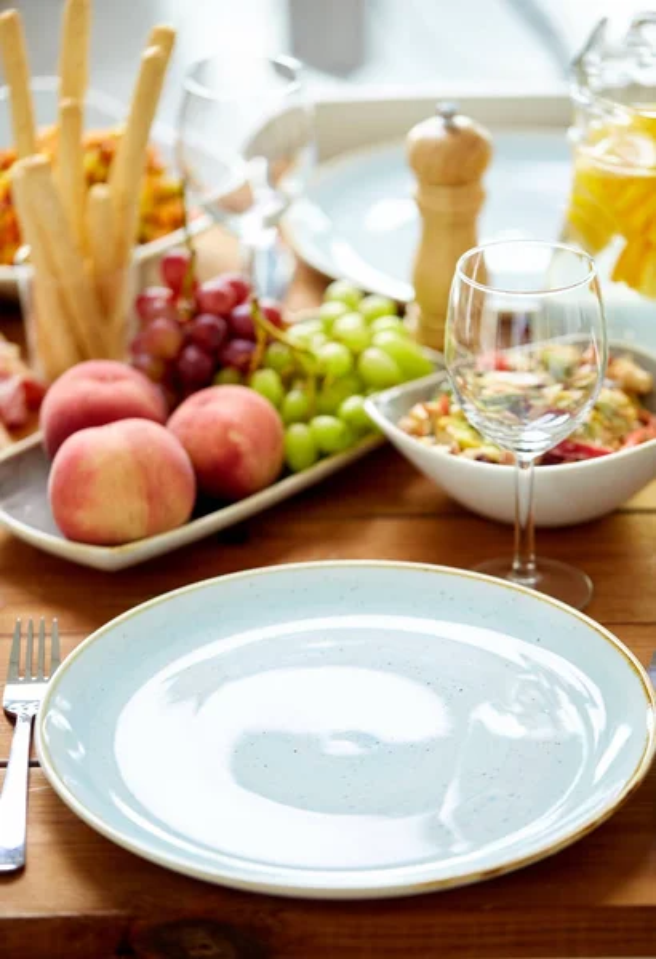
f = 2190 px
To pick up the peach at (120, 483), how wide is it across?
About 0.08 metres

I want the one farther from the camera, the white plate at (386, 206) or the wine glass at (528, 374).
The white plate

Which item takes up more length in the real world, the wooden pepper mill or the wine glass at (528, 374)?
The wine glass

need width of the wine glass at (528, 374)
About 0.08 metres

Check whether the width of the green grape bunch at (333, 371) is under 0.05 metres.
No

Determine whether the breadstick at (135, 152) is wider than 0.031 metres.
No

how far is the green grape bunch at (333, 371) from the breadstick at (135, 152) in real life
About 0.18 metres

Estimate the distance from the camera to the breadstick at (135, 152).
About 1.32 metres

